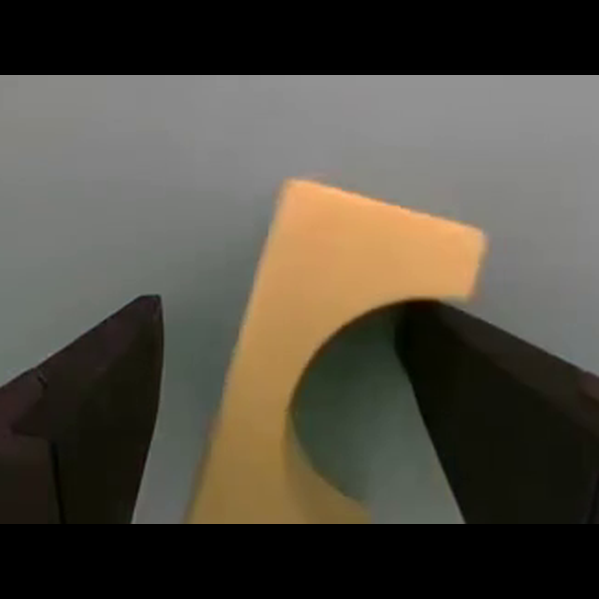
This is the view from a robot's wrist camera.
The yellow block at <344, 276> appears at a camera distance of 0.08 m.
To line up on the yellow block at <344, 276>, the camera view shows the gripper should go up.
